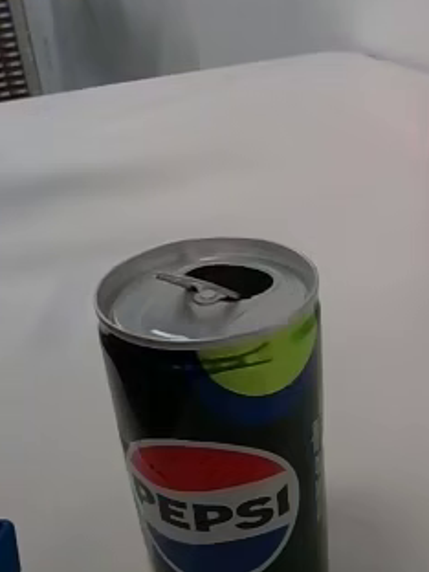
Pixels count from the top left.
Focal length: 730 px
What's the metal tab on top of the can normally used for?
It's pulled up to open the can so you can drink from it.
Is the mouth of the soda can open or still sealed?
Open
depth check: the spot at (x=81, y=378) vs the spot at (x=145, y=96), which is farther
the spot at (x=145, y=96)
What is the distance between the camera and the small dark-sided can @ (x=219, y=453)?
6.3 inches
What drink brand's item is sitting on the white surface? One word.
Pepsi
